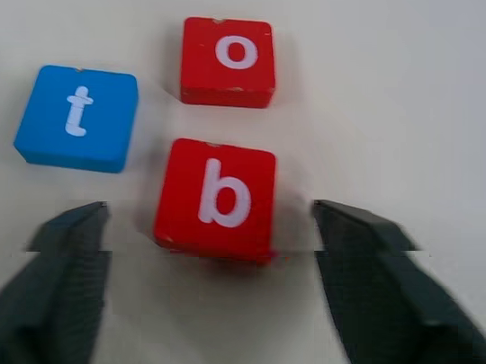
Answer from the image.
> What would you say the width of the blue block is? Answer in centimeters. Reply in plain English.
Measured across, the blue block comes to 3.1cm.
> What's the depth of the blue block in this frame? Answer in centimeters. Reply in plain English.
From where the picture was taken, the blue block is about 10.3cm away.
